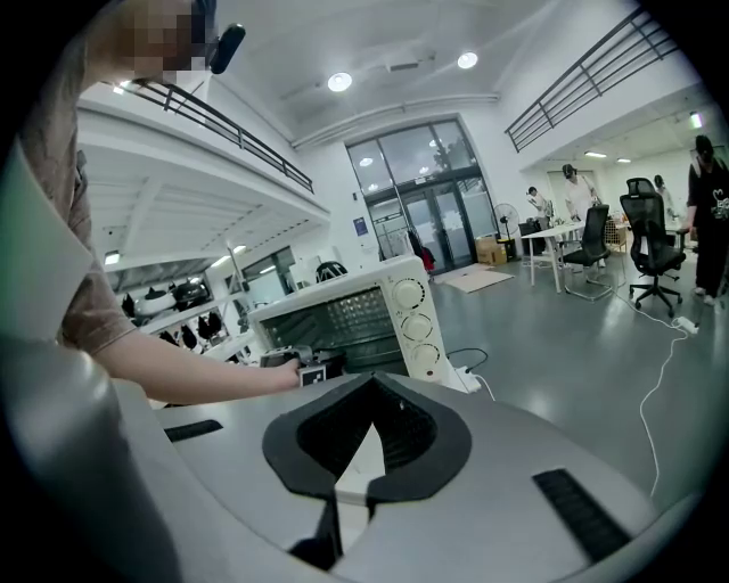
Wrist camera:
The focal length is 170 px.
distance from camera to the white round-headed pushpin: No white round-headed pushpin visible
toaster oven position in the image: x=365, y=320
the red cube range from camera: Not in frame
